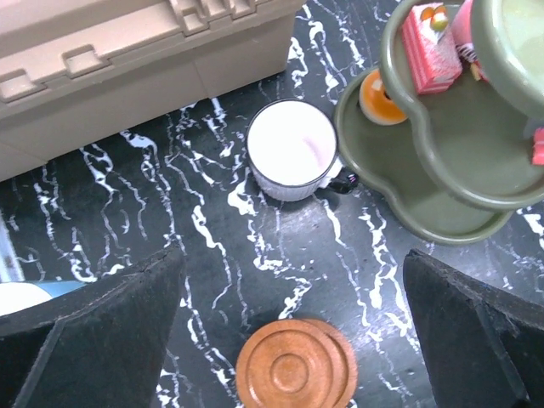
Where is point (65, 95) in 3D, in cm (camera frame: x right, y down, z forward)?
(-17.6, -9.3, 32.6)

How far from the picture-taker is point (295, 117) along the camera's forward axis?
0.355 m

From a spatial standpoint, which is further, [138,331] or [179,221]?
[179,221]

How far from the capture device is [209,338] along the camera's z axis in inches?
16.29

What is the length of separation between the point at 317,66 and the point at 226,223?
0.228 meters

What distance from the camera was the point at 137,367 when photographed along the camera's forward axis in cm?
10.9

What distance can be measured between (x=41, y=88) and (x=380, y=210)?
0.348 m

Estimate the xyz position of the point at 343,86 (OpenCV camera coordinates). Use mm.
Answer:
(91, -149, 460)

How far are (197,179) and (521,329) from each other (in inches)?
15.89

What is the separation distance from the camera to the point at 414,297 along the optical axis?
13.1cm

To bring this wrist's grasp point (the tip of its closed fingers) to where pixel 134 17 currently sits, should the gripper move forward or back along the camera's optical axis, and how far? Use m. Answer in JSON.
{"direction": "forward", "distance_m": 0.119}

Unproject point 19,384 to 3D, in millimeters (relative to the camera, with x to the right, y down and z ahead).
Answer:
(-43, 31, 65)

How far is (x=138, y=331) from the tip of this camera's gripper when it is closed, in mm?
64

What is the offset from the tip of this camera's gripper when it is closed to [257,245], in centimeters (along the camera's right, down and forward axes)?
(-2.5, 2.9, 28.1)

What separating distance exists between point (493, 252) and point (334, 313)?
0.675 feet

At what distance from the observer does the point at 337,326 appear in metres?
0.413

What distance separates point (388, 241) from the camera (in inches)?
16.81

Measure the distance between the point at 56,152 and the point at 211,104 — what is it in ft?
0.594

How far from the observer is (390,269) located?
42.2 centimetres

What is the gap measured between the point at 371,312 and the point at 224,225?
19.7cm

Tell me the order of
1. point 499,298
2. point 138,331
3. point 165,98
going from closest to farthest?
1. point 499,298
2. point 138,331
3. point 165,98

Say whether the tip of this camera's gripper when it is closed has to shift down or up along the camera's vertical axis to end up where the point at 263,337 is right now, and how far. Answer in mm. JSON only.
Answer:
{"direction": "down", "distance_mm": 118}

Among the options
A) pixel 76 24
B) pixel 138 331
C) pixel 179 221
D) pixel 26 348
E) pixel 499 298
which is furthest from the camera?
pixel 179 221

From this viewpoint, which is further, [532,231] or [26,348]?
[532,231]

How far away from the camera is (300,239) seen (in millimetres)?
430

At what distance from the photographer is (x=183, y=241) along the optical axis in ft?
1.417

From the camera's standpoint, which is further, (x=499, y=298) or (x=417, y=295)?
(x=417, y=295)
